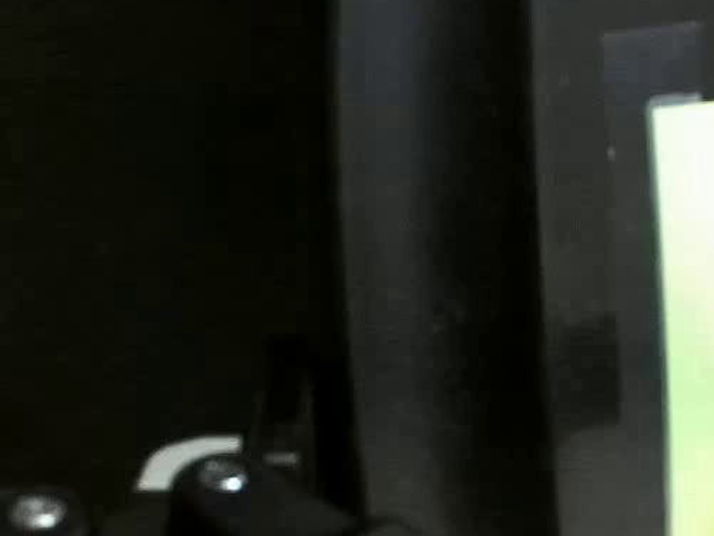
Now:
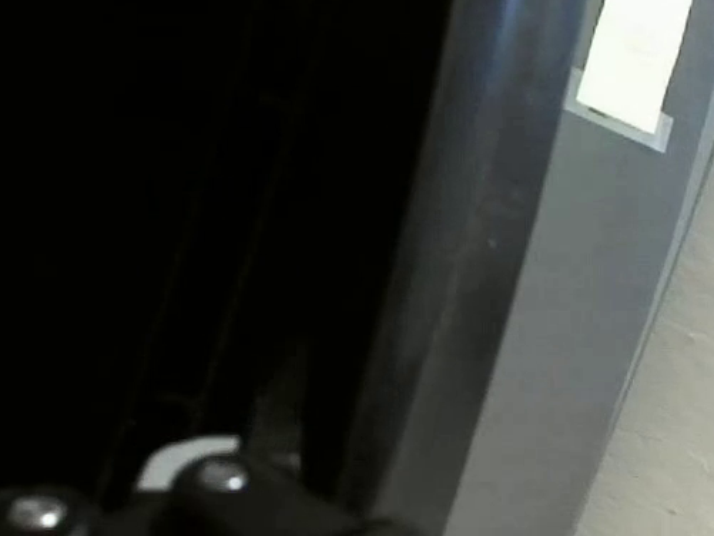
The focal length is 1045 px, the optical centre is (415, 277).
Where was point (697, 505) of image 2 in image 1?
out of view
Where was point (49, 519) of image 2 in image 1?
on the gripper
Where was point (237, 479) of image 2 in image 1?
on the gripper
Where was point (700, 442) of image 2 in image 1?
out of view
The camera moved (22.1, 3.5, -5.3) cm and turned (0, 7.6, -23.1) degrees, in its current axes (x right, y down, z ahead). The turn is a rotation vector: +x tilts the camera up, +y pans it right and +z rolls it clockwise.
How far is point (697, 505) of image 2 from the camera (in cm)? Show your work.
In image 1: out of view, so can't triangulate
Estimated depth ≈ 63.3 cm
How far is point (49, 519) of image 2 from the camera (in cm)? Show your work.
In image 1: it moves with the camera, so can't triangulate
Estimated depth ≈ 10.5 cm
